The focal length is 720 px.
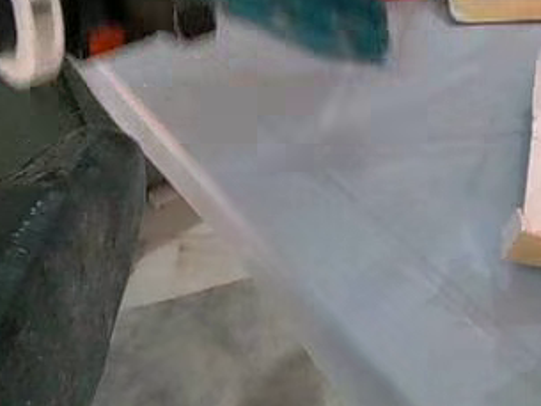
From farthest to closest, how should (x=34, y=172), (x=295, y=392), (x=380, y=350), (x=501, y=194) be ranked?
(x=295, y=392)
(x=501, y=194)
(x=380, y=350)
(x=34, y=172)

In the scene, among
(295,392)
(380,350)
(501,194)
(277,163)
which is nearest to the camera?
(380,350)

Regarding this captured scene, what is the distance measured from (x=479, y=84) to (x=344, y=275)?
0.350ft

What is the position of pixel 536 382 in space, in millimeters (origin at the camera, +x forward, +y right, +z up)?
(187, 68, -46)

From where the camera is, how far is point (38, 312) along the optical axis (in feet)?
0.224

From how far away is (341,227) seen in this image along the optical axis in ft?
0.787

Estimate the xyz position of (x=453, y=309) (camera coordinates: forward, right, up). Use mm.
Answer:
(208, 52, -30)

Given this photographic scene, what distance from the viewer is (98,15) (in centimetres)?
21.1

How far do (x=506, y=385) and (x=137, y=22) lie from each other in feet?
0.491

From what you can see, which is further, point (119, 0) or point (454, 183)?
point (454, 183)

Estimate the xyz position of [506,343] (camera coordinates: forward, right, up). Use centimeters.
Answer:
(19.7, 6.4, -3.8)

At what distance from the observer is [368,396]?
199 mm

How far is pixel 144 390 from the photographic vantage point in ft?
3.528

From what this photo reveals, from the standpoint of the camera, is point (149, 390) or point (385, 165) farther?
point (149, 390)

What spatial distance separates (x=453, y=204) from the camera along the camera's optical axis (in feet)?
0.775

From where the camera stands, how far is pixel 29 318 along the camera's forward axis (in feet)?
0.220

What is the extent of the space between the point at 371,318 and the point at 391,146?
76mm

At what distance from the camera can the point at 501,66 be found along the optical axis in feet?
0.930

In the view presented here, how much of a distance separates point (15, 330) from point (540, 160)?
0.628 feet

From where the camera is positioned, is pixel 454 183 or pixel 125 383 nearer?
pixel 454 183

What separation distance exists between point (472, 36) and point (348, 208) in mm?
112

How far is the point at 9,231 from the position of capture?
0.071 metres

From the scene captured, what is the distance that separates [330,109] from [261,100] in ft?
0.105
